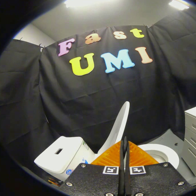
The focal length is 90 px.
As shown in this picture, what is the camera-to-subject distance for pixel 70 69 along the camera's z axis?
113.2 centimetres

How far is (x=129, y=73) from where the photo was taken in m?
1.034

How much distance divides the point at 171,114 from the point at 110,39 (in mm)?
1534

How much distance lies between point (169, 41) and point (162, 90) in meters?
0.802

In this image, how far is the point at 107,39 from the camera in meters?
1.111

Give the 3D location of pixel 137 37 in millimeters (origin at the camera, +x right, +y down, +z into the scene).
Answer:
(493, -1093, 1039)

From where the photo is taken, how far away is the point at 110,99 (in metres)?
1.051

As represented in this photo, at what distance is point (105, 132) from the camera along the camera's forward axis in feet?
3.459

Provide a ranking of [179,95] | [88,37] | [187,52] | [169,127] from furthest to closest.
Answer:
1. [88,37]
2. [169,127]
3. [179,95]
4. [187,52]

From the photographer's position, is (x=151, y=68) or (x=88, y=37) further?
(x=88, y=37)

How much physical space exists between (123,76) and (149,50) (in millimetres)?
598

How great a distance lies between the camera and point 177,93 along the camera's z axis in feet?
2.799

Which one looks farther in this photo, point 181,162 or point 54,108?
point 54,108

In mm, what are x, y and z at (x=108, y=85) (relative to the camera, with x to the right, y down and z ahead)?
(119, -172, 1060)

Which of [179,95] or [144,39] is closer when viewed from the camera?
[179,95]

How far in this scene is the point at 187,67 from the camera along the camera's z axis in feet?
1.955

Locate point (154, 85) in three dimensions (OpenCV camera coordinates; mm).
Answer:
(694, -188, 996)

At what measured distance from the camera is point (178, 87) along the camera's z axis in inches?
32.18

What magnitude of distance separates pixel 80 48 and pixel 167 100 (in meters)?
1.476

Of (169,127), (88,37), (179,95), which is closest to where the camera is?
(179,95)

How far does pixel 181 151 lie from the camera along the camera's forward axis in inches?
21.05

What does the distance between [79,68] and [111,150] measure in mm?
1168

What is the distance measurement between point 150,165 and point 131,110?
1030 mm
